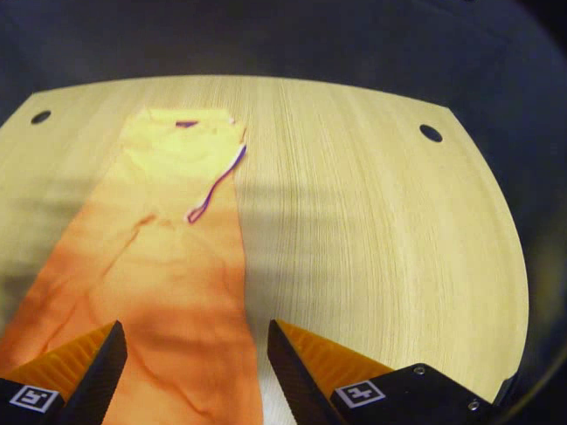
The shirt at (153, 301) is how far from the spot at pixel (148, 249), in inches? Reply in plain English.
Straight-line distance, the spot at pixel (148, 249) to the shirt at (153, 301): 2.7 inches.

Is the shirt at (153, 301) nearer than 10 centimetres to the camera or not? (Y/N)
N

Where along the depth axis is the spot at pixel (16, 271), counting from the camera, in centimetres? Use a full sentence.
The spot at pixel (16, 271) sits 22.1 centimetres from the camera.

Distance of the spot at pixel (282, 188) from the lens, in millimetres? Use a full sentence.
The spot at pixel (282, 188) appears at a camera distance of 374 millimetres.

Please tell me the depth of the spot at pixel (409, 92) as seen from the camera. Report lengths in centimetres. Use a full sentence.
In camera coordinates, the spot at pixel (409, 92) has a depth of 56.4 centimetres.

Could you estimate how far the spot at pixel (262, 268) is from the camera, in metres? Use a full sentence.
The spot at pixel (262, 268) sits 0.295 metres from the camera.

